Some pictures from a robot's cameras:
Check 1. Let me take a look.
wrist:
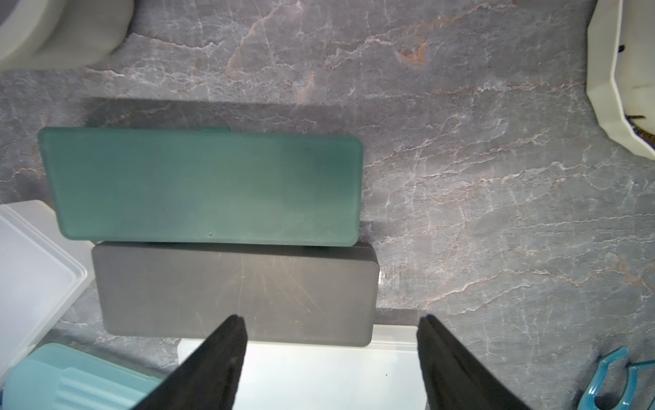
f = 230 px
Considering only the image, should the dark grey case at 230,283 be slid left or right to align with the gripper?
Right.
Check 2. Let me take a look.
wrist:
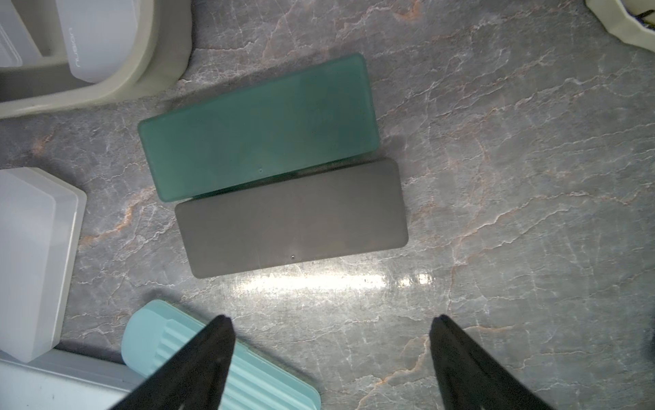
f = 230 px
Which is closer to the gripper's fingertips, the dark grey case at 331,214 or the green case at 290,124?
The dark grey case.
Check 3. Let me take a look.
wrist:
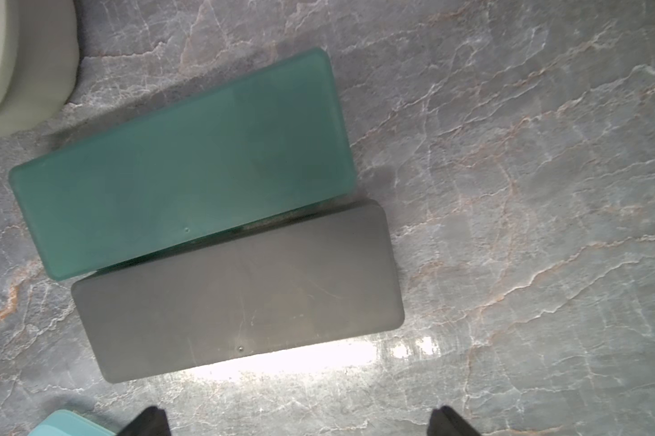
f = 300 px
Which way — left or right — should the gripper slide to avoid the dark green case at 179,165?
Right.
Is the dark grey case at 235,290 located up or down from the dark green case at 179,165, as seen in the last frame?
Down.
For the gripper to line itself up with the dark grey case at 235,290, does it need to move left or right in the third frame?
Left.
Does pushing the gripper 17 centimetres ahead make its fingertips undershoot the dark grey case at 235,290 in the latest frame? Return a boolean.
False
